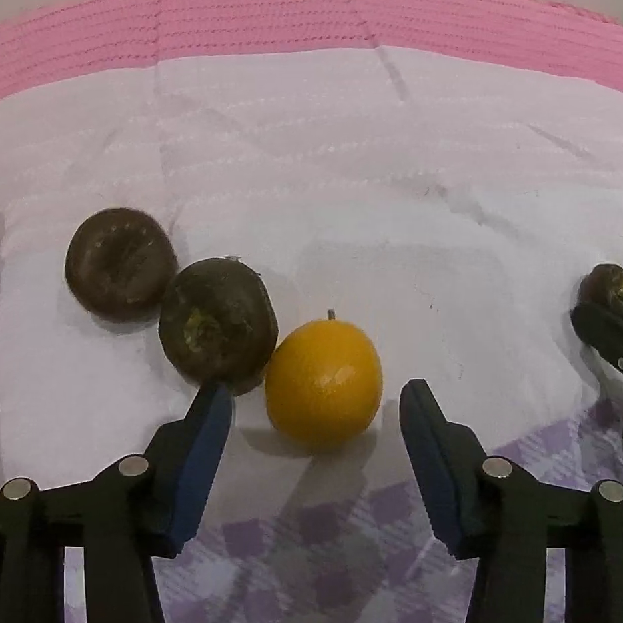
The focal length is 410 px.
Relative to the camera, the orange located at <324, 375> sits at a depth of 4.4 in.
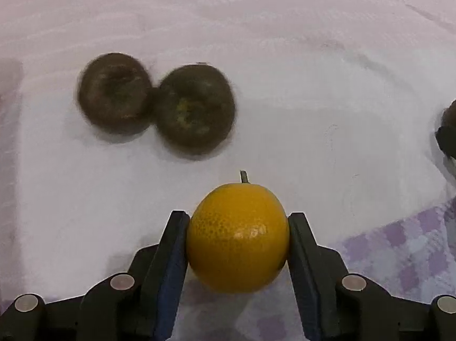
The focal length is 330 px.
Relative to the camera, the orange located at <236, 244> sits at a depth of 3.9 in.
